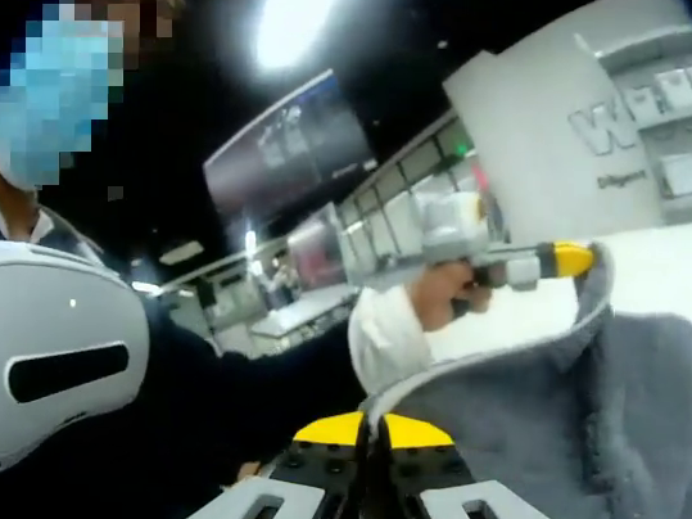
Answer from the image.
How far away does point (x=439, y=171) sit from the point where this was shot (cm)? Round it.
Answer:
Point (x=439, y=171) sits about 383 cm away.
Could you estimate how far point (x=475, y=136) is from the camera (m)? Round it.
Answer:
Roughly 2.46 m from the viewpoint.
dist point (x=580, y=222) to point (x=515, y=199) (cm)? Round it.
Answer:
Around 73 cm, point to point.
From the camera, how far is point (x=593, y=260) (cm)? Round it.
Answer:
About 18 cm from the camera.
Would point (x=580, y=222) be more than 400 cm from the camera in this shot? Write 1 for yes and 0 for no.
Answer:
0
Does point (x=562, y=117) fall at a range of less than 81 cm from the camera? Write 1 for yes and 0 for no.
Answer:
0
